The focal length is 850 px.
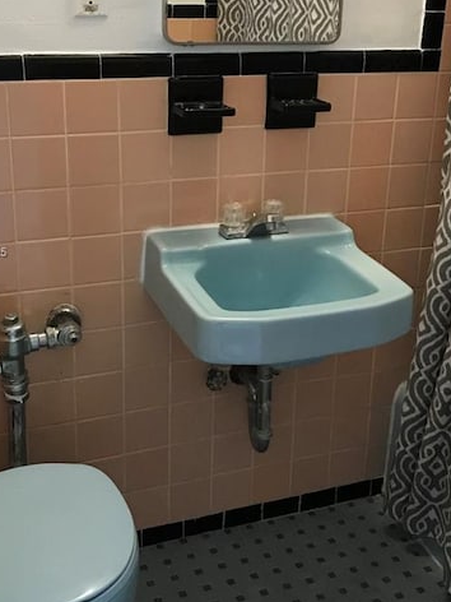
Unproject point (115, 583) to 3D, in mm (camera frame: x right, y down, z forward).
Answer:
(-181, 464, 1438)

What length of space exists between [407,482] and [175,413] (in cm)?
62

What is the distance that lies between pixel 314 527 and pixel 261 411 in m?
0.46

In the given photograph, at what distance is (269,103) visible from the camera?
1.83m

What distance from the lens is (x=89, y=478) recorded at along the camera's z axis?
1670 mm

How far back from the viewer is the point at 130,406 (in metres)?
2.00

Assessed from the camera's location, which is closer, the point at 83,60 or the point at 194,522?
the point at 83,60

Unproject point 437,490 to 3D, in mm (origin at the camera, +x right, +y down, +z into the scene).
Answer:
(520, 462, 2100)

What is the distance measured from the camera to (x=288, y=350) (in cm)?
156

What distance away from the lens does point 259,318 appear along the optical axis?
1.53 metres

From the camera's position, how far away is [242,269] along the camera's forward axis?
191cm

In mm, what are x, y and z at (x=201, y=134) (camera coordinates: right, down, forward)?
(-50, -355, 1804)

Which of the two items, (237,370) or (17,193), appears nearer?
(17,193)

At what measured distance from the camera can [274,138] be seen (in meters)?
1.87

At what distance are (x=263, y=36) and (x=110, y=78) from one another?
345 mm

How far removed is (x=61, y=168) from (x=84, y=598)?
82 cm

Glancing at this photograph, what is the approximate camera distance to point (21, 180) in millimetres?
1701

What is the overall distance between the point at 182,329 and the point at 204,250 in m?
0.25

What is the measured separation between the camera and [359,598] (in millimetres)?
2030

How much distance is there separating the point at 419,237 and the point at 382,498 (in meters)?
0.73

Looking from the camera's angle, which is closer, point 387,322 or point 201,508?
point 387,322
